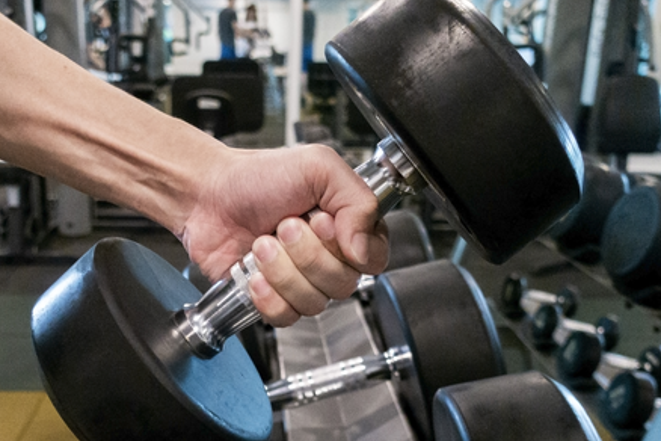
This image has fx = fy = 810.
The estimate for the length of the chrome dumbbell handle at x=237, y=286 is 14.0 centimeters.
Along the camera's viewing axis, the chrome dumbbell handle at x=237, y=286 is 40.0 centimeters out.
